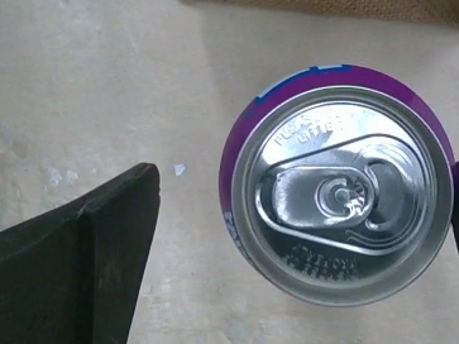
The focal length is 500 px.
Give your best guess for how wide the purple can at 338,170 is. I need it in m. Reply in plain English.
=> Looks like 0.059m.
